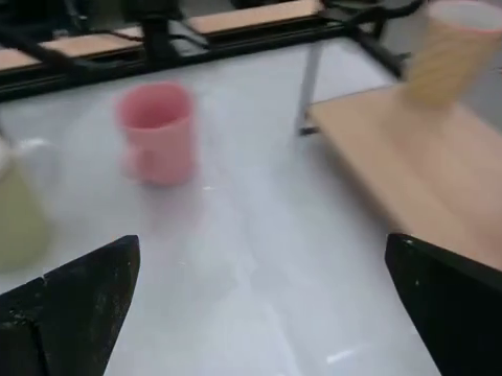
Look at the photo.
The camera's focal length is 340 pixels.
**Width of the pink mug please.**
Approximately 7.0 cm

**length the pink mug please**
Approximately 11.6 cm

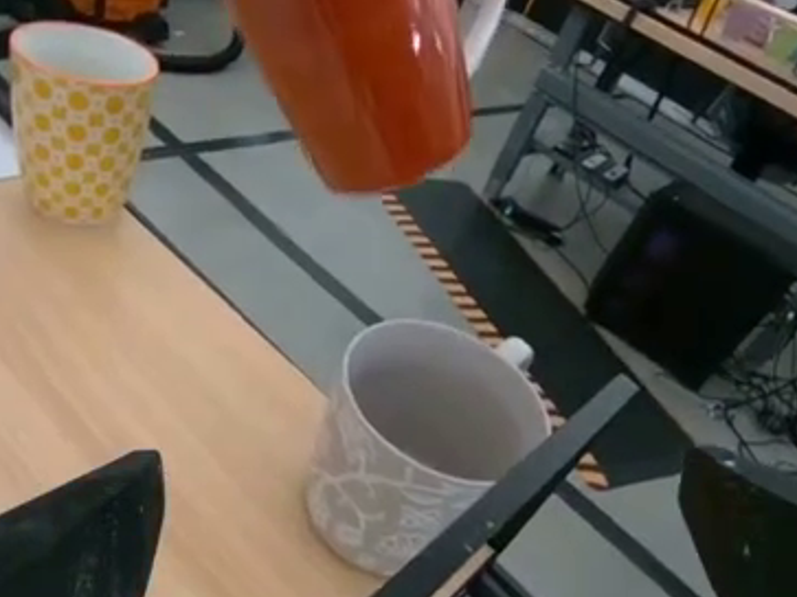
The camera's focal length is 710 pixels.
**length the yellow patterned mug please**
Approximately 12.2 cm

